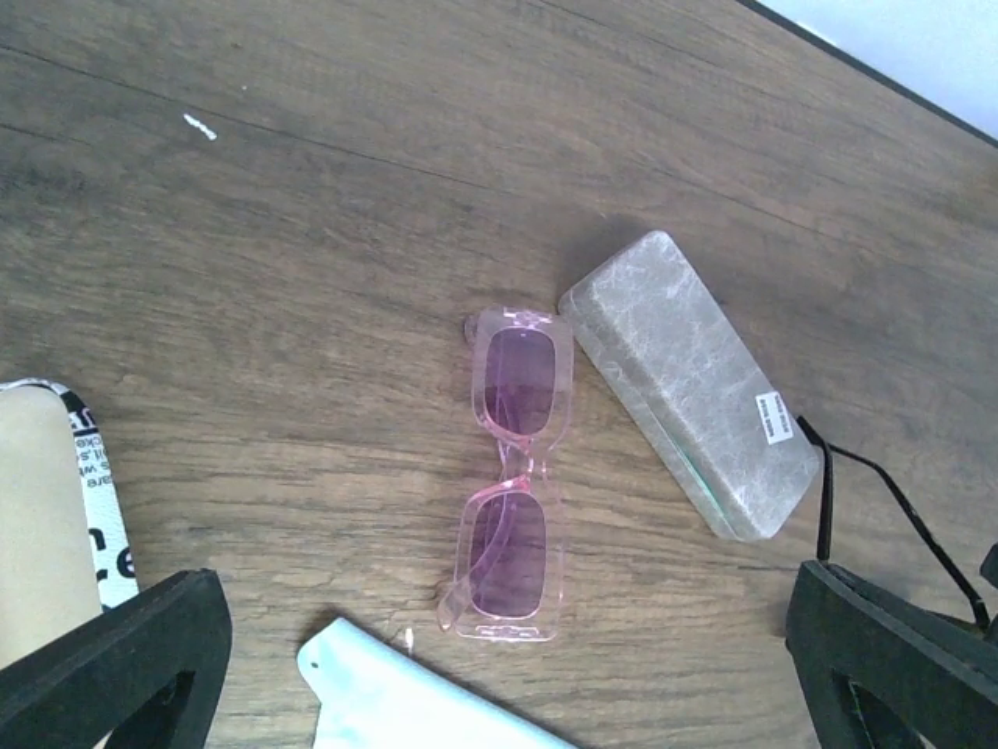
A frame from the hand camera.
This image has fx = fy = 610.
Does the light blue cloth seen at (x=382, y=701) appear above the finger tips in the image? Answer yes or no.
no
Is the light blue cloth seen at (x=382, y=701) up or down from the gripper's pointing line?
down
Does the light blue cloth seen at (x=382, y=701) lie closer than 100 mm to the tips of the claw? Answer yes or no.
no
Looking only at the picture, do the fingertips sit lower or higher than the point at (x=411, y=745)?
higher
